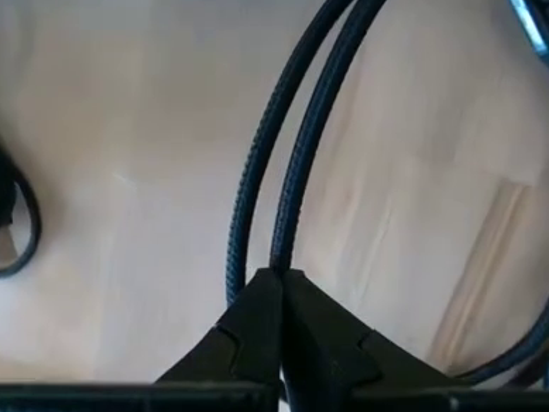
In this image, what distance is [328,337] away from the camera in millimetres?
72

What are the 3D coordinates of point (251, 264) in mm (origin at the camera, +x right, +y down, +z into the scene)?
(-9, 22, 171)

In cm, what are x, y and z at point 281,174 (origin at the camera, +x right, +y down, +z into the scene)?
(0.2, -1.1, 16.2)

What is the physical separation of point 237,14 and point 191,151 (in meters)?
0.05

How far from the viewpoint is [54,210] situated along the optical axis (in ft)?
0.56

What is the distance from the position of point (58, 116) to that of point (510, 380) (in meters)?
0.19

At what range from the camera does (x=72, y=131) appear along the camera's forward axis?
164 mm

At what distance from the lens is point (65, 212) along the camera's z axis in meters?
0.17

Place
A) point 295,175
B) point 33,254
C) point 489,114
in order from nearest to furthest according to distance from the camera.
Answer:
point 295,175, point 489,114, point 33,254

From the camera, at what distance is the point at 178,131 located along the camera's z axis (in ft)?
0.53

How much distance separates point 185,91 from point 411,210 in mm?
89

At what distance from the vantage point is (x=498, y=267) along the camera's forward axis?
16.6 centimetres

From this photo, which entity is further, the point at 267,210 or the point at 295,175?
the point at 267,210

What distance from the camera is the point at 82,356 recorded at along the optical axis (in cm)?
18.7

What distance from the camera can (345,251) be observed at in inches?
6.63

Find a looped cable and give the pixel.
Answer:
[407, 117]

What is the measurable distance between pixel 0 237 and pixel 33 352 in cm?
5.7
